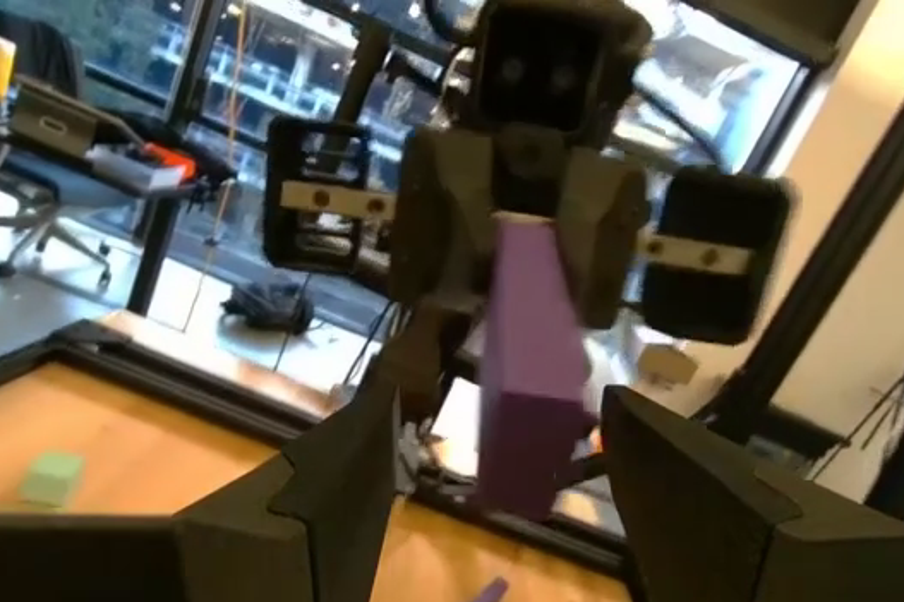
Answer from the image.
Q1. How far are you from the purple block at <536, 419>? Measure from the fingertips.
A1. 0.025 metres

